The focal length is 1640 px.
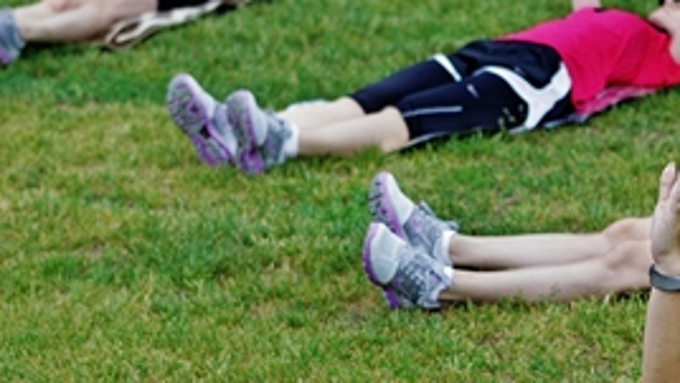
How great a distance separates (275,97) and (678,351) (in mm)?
5299

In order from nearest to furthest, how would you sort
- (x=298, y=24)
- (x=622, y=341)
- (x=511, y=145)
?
1. (x=622, y=341)
2. (x=511, y=145)
3. (x=298, y=24)

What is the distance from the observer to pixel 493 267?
21.3ft

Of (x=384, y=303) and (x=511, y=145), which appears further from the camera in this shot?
(x=511, y=145)

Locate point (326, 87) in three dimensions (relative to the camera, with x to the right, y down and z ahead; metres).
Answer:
(-0.07, -0.57, 8.99)

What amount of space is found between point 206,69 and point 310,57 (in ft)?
1.98

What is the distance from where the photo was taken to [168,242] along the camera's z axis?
6982 millimetres

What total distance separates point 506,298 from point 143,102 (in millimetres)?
3306

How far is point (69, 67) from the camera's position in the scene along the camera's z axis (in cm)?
964

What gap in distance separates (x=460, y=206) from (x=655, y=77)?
1.88 meters

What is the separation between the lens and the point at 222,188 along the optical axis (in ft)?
25.0

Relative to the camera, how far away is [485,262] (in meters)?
6.48

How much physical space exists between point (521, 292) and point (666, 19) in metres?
2.94

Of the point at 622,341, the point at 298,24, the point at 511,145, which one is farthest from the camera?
the point at 298,24

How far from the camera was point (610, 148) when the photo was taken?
7948mm

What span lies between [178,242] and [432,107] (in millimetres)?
1606

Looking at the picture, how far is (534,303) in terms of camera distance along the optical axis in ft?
20.4

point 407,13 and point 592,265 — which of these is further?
point 407,13

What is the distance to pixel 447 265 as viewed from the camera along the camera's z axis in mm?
6441

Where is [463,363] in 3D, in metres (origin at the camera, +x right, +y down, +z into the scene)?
(0.43, 0.61, 5.74)

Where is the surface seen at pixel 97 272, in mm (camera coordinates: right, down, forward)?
(-966, 327, 6721)

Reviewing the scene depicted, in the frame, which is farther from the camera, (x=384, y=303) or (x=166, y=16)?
(x=166, y=16)

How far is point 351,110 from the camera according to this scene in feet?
26.2
